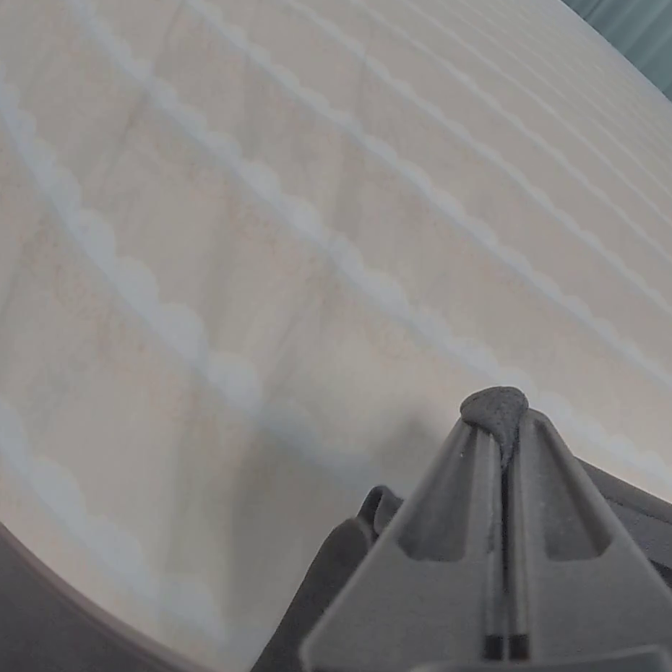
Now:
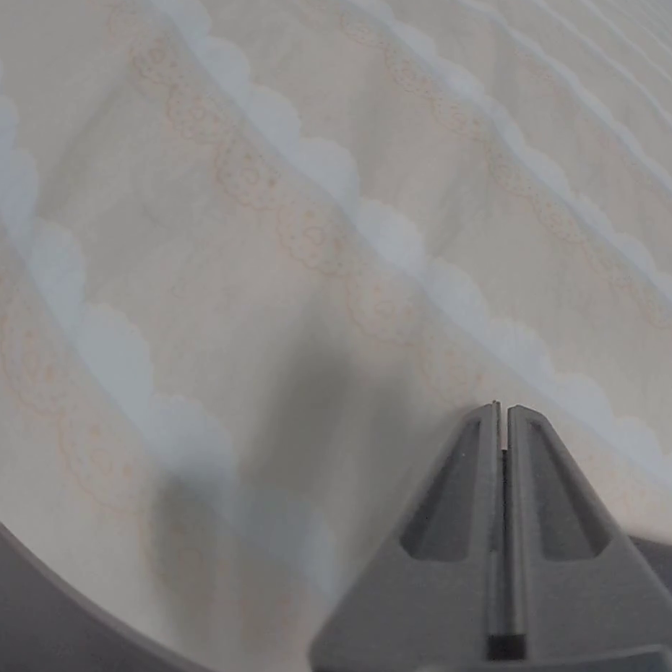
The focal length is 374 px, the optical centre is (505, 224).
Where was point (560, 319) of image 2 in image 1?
[387, 432]
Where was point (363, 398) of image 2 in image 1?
[225, 511]
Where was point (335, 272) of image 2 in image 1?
[195, 419]
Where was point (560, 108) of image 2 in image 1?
[406, 218]
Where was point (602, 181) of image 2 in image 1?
[444, 287]
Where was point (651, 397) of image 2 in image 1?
hidden
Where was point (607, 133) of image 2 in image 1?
[457, 232]
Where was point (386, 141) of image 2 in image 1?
[229, 296]
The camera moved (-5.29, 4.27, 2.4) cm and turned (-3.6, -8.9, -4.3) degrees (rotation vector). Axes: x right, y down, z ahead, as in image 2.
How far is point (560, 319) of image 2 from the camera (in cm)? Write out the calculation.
Same point in image 1: (387, 432)
Lens distortion: too large to triangulate
Estimated depth ≈ 13.1 cm
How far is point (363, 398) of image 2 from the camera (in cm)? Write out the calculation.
Same point in image 1: (225, 511)
Lens distortion: too large to triangulate
Estimated depth ≈ 8.7 cm
